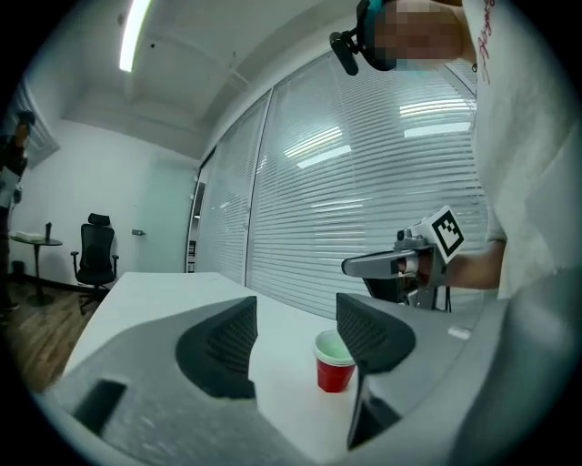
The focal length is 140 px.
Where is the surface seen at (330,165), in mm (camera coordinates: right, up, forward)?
(136, 264, 507)

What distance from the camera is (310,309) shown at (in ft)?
1.551

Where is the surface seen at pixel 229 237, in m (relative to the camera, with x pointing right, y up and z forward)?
(-0.459, -0.041, 0.884)

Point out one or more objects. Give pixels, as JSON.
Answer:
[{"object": "black office chair", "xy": [94, 249]}]

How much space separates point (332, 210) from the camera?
1.586ft

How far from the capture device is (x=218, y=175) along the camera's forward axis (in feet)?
4.045

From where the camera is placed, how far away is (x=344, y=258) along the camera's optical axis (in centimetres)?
43.5

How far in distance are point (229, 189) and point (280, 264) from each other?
77.1 cm

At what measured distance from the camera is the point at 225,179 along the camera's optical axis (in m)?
1.097

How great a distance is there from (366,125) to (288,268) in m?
0.672

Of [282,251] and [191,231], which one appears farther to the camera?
[191,231]

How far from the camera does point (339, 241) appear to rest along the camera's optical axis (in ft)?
1.487

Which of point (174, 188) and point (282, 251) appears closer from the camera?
point (282, 251)

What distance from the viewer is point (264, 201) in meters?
0.715

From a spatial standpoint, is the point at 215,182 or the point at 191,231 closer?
the point at 215,182

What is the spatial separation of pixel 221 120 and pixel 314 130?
2353 mm

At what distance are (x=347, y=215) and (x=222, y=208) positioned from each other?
97.8 centimetres

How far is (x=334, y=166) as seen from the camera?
498 mm
